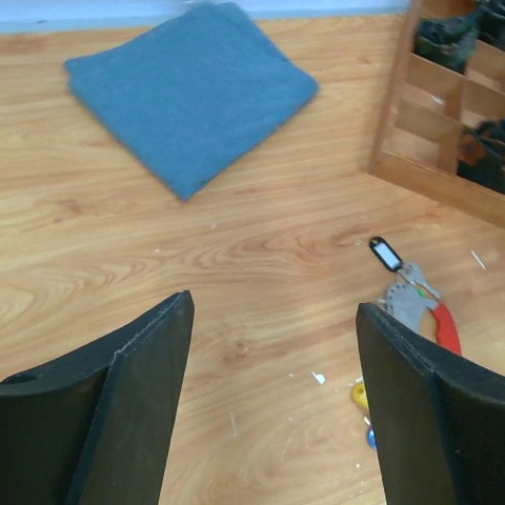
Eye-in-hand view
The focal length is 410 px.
**Question:** Do you need to move left to be aligned with the blue cloth seen at (200, 88)? Write 1 for yes and 0 for no.
**Answer:** 1

**Question:** How far ahead of your fingertips is the blue cloth seen at (200, 88), counting only the way the gripper faces, in metres? A rough figure will do.
**Answer:** Along where the gripper points, the separation between its tips and the blue cloth seen at (200, 88) is 0.38 meters.

